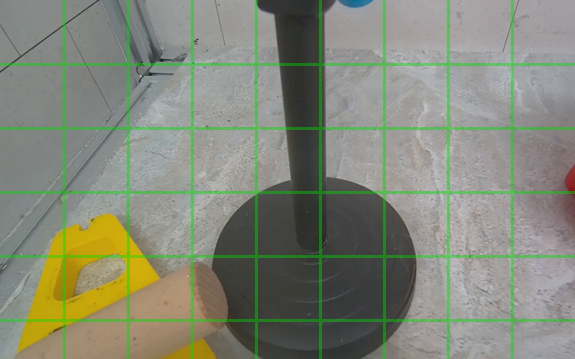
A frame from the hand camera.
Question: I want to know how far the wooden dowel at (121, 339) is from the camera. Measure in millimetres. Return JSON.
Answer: {"result_mm": 145}

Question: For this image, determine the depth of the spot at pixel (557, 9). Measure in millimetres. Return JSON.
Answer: {"result_mm": 334}

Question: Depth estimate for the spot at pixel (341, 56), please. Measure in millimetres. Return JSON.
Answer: {"result_mm": 361}

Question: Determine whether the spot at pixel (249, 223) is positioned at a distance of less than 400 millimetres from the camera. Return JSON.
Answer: {"result": true}

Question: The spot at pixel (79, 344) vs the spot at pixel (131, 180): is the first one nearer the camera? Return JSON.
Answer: {"result": true}

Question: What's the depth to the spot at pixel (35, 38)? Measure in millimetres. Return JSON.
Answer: {"result_mm": 327}

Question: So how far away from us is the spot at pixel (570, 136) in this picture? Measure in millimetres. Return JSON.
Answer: {"result_mm": 243}

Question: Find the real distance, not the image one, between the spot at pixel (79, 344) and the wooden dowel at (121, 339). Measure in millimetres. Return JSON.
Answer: {"result_mm": 19}

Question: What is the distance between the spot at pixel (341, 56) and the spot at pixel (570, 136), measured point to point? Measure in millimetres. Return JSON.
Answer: {"result_mm": 206}

